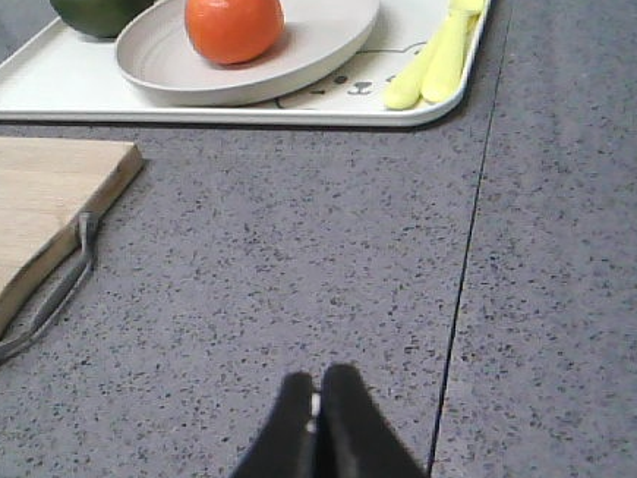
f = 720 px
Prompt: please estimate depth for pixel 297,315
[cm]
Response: roughly 33.7 cm

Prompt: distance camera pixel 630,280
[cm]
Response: roughly 31.9 cm

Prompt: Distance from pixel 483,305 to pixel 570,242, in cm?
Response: roughly 5.7 cm

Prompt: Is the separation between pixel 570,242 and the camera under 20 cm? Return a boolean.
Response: false

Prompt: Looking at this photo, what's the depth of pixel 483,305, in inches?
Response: roughly 12.7 in

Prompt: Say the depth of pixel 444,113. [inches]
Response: roughly 16.9 in

